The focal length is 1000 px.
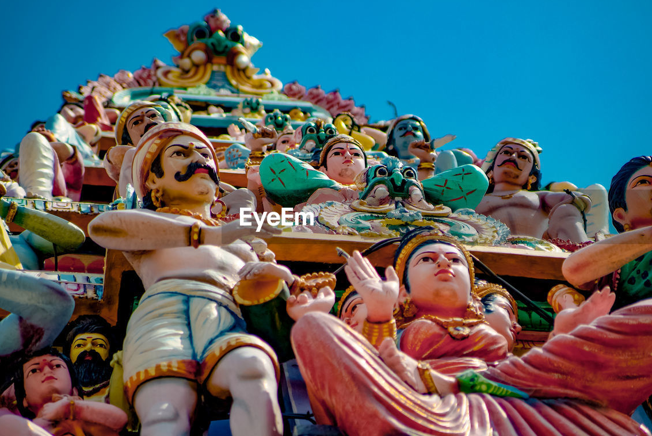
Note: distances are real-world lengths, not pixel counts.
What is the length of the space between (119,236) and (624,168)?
3425 millimetres

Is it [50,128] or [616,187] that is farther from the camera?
[50,128]

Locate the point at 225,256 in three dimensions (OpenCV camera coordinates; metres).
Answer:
(-0.59, 0.22, 5.86)

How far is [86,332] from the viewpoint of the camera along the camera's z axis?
19.3 ft

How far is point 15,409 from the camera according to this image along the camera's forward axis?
5.27m

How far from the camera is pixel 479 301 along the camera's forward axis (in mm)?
6046

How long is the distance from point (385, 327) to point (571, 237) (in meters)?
4.47

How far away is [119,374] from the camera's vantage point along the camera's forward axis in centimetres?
537

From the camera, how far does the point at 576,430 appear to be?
4.67 meters

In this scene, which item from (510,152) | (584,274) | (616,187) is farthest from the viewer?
(510,152)

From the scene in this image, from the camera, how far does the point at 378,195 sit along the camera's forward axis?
828 cm

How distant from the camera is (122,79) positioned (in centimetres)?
1904

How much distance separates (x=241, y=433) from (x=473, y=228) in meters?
3.81

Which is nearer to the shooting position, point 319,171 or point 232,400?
point 232,400

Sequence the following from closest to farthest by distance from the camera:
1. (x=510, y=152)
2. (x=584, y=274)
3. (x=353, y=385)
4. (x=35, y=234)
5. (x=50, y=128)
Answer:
(x=353, y=385)
(x=584, y=274)
(x=35, y=234)
(x=510, y=152)
(x=50, y=128)

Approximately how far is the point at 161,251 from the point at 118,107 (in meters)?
12.1

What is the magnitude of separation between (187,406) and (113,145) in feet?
35.4

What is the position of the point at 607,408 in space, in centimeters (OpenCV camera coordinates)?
(136, 92, 484)

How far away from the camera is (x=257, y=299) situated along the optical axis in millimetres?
5296

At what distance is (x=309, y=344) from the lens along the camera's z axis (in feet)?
15.4

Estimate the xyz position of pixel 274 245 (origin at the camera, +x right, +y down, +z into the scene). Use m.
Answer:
(-0.35, 0.19, 6.83)

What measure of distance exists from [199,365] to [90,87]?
14.2 meters

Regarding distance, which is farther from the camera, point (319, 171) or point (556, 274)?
point (319, 171)
